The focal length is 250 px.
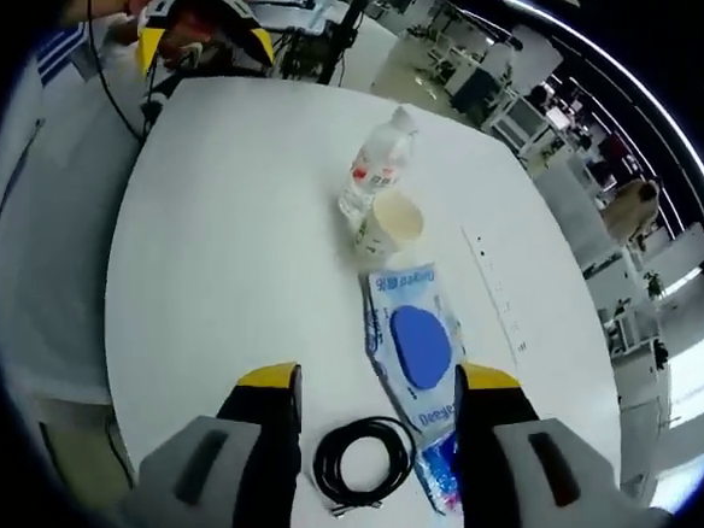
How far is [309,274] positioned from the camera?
30.3 centimetres

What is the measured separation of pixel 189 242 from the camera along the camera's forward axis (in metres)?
0.262

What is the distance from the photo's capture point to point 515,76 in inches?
85.03

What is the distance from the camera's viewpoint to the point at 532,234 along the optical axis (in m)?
0.569

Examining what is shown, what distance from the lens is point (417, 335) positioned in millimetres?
299

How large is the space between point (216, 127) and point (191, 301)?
30.9 centimetres

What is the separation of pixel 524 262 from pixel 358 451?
1.702ft

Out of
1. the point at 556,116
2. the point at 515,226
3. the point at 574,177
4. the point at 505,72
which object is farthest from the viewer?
the point at 505,72

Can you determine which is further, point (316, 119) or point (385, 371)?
point (316, 119)

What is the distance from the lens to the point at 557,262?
0.570 m

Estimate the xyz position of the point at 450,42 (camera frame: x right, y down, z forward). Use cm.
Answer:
(163.3, -389.3, 293.1)

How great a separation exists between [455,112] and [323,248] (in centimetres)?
359.0

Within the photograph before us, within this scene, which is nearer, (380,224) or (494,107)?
(380,224)

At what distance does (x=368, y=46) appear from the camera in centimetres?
137.8

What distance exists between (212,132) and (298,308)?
33.4 centimetres

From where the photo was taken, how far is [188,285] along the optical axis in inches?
9.53

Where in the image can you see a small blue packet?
(440, 477)

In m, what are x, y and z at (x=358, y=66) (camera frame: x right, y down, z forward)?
(0.017, -1.529, 1.543)
